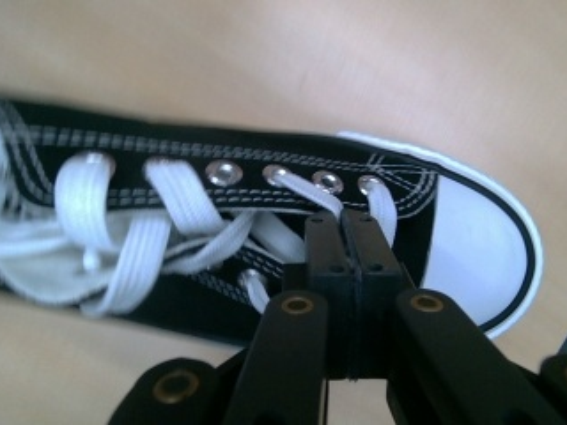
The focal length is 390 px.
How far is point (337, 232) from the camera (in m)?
0.100
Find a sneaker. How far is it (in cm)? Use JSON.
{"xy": [117, 216], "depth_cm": 10.9}
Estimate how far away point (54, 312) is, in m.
0.164
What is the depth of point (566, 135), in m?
0.193
